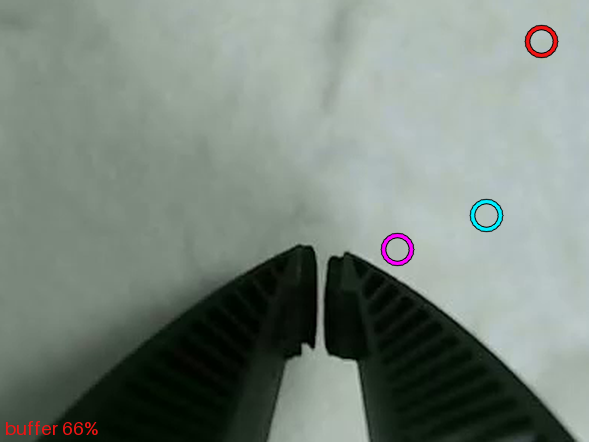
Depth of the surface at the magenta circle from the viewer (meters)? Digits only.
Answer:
0.135
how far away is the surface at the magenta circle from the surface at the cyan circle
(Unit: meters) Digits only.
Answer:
0.019
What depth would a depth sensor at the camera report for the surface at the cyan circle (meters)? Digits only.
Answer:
0.134
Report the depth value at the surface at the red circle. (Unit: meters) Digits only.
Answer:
0.133
